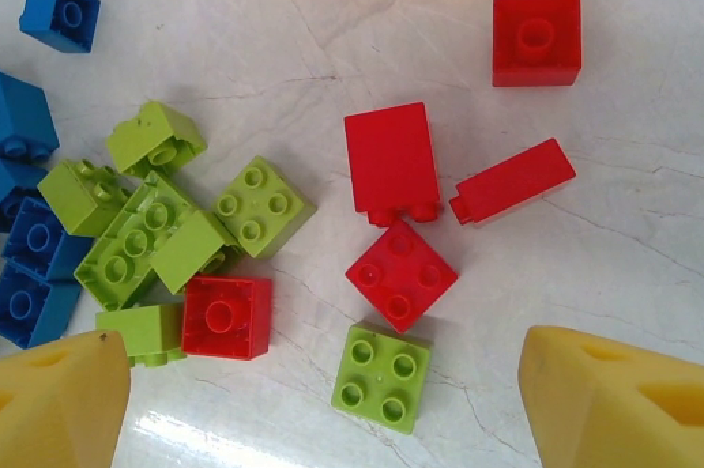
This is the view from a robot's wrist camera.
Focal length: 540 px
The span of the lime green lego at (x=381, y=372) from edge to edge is 32 mm.
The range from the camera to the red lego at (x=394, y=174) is 201 mm.
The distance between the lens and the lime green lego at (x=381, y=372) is 201 mm.
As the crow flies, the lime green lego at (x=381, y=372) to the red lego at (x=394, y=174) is 74 mm.
